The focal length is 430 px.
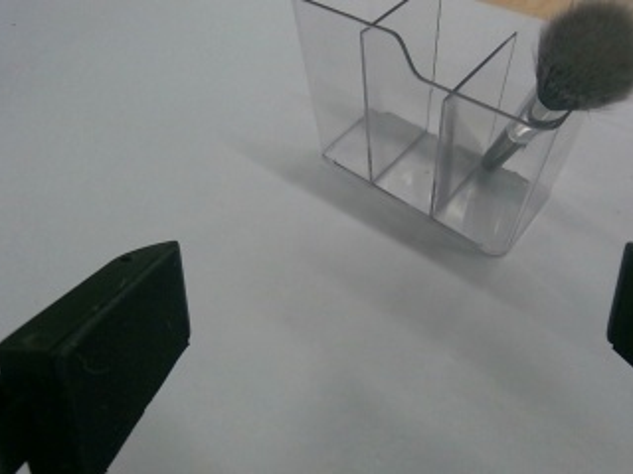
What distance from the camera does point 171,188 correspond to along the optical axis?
0.27m

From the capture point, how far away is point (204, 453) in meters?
0.18

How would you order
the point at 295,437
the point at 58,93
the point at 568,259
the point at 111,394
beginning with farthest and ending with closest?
1. the point at 58,93
2. the point at 568,259
3. the point at 295,437
4. the point at 111,394

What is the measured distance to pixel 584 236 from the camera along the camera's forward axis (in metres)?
0.21

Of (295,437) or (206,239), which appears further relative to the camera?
(206,239)

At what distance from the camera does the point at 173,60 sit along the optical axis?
1.168 ft

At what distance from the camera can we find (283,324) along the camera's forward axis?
0.692ft

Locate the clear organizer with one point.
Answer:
[432,119]

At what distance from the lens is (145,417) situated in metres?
0.20

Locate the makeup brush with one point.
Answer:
(570, 76)

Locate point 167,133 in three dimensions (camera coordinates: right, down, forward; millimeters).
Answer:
(-101, -71, 305)

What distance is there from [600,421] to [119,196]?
28.0 cm

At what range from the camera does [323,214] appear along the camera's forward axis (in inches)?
9.66

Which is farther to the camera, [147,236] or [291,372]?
[147,236]

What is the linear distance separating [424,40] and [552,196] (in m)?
0.11

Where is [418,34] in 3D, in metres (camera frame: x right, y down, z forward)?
(0.050, -0.098, 0.204)

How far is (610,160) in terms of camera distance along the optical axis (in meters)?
0.24

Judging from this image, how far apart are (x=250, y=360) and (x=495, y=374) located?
11.1 cm

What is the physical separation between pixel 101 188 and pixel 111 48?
0.17 metres
